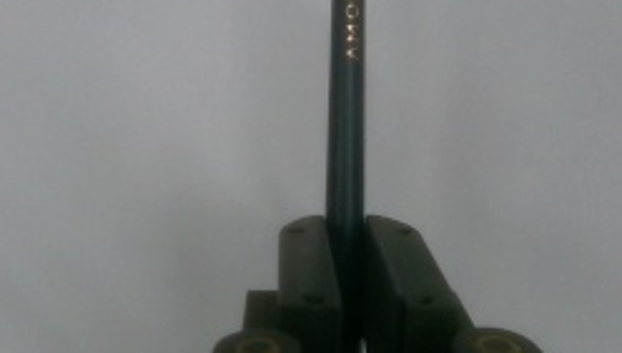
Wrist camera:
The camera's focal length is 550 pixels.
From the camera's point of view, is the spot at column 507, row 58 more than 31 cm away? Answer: No
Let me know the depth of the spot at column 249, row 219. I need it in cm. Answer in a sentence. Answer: The spot at column 249, row 219 is at a depth of 14.7 cm.
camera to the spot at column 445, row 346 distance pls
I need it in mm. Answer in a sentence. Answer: The spot at column 445, row 346 has a depth from the camera of 69 mm.
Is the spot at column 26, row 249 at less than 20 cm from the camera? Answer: Yes
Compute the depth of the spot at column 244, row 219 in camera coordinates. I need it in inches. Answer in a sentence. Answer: From the viewpoint of this photo, the spot at column 244, row 219 is 5.8 in away.
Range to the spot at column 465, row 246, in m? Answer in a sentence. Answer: From where the picture was taken, the spot at column 465, row 246 is about 0.146 m away.
